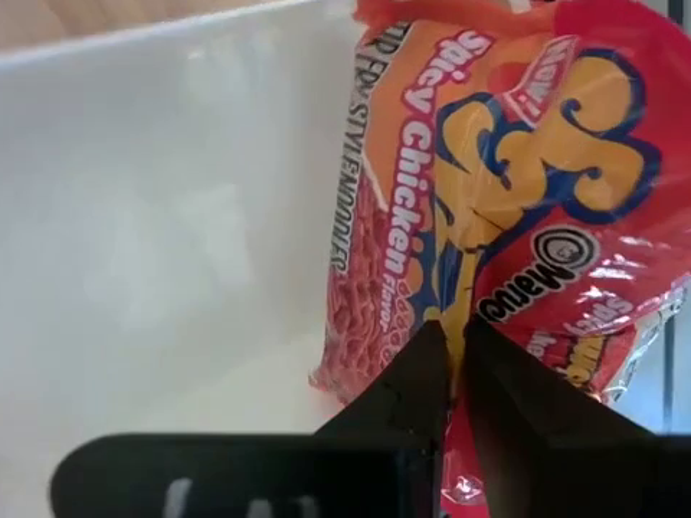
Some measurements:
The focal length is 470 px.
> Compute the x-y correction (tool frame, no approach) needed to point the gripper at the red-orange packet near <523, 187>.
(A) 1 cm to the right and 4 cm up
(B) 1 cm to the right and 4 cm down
(A) 1 cm to the right and 4 cm up
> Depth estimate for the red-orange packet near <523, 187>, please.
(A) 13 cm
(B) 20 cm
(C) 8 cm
(C) 8 cm
